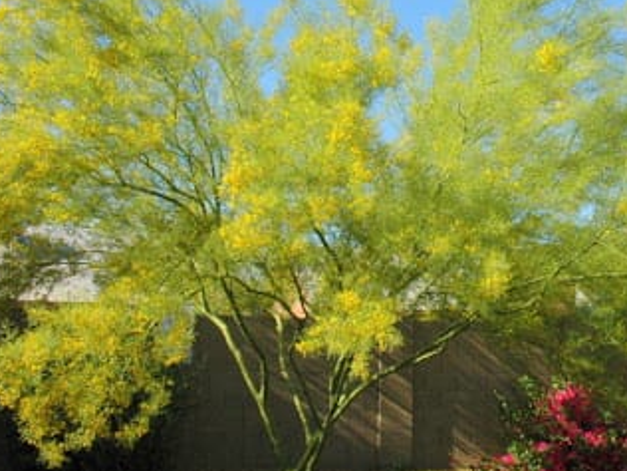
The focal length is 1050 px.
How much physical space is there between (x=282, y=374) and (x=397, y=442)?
7.32 ft

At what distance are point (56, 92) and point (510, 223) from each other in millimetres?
3839

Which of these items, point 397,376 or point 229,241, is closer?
point 229,241

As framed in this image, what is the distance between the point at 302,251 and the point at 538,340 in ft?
11.2

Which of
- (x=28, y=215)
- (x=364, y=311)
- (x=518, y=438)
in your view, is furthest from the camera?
(x=518, y=438)

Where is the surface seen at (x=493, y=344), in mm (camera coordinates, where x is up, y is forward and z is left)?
(-1323, 12834, -2186)

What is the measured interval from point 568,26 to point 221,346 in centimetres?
545

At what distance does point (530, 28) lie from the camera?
8.73 m

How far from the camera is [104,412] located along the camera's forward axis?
8245 millimetres

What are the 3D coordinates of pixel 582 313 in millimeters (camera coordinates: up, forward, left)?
(-719, 9777, -2505)

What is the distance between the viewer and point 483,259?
7717 millimetres

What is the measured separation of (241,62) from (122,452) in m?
3.76

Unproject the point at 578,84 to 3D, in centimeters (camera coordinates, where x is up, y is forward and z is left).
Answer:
(125, 862, -221)

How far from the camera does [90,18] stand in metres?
9.16

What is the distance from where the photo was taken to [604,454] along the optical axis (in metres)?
11.0

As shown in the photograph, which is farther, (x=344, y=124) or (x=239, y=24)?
(x=239, y=24)

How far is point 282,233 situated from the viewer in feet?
26.4

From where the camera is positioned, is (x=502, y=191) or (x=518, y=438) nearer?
(x=502, y=191)

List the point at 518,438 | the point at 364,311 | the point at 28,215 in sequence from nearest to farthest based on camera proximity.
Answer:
the point at 364,311
the point at 28,215
the point at 518,438

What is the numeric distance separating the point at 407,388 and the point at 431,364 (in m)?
0.43

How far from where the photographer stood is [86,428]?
8.15 m

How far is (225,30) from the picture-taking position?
9608 mm

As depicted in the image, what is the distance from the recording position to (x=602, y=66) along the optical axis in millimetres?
8634
